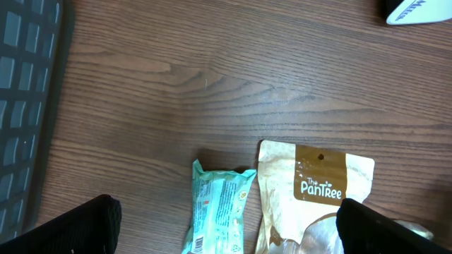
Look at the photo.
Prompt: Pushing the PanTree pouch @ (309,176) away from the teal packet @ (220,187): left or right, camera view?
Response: right

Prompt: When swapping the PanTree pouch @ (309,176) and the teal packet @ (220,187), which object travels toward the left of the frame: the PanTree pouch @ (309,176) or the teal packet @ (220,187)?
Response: the PanTree pouch

